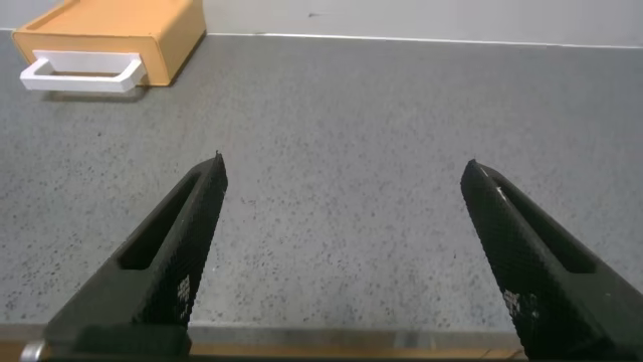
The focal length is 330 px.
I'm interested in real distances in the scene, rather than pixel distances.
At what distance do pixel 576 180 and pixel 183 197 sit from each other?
0.42 meters

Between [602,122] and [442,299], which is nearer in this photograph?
[442,299]

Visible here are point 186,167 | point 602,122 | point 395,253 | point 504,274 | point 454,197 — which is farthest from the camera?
point 602,122

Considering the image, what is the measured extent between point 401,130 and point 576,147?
21.9 cm

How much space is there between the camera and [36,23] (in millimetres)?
461

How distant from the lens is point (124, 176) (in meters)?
0.36

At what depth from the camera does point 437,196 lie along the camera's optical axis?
1.132 ft

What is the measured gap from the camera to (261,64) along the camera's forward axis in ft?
1.80

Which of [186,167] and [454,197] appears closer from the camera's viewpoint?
[454,197]

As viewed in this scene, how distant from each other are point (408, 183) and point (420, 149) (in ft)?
0.21

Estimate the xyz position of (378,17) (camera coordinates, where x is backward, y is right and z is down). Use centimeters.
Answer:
(-61.4, 11.2, -31.6)

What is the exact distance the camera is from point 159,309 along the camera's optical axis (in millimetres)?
75

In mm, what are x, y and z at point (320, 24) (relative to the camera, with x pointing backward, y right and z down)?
(-625, 3, -308)

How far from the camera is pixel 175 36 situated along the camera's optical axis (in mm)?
498

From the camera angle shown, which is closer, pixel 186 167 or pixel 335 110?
pixel 186 167

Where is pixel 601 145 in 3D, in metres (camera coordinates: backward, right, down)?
(-0.411, 0.359, -0.050)

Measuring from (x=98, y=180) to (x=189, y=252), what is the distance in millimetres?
335

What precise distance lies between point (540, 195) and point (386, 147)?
0.570 feet

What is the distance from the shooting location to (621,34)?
2.027 ft

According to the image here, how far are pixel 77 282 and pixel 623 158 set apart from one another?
1.961ft

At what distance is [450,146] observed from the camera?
15.91 inches

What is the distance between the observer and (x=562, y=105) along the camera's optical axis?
1.561 feet

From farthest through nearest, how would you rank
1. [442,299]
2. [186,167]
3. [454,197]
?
[186,167] > [454,197] > [442,299]
